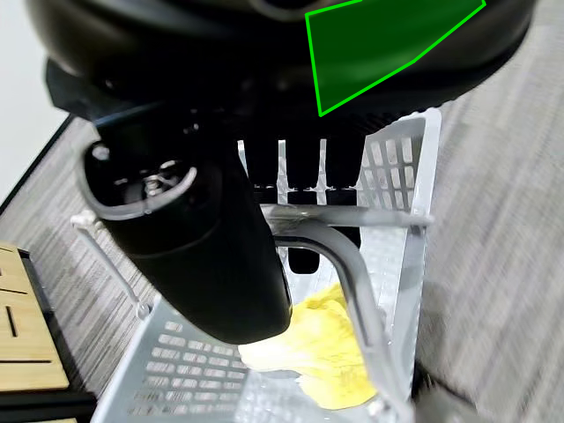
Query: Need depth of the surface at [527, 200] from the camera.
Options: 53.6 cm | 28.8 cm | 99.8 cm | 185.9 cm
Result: 53.6 cm
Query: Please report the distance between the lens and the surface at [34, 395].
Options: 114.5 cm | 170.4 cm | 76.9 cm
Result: 76.9 cm
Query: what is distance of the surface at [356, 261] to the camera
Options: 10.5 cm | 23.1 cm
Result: 10.5 cm
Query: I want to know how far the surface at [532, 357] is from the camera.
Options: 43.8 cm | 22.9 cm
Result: 43.8 cm
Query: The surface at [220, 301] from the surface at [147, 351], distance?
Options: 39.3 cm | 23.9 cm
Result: 23.9 cm
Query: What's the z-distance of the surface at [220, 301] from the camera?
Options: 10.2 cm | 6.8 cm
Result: 6.8 cm
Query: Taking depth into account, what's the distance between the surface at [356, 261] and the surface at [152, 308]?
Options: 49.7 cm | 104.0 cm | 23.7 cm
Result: 23.7 cm
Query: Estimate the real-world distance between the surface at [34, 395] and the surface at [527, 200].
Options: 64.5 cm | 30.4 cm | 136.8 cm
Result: 136.8 cm
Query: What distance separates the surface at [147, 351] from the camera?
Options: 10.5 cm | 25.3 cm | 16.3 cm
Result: 25.3 cm
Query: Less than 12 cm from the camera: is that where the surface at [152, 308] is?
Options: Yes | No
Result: No
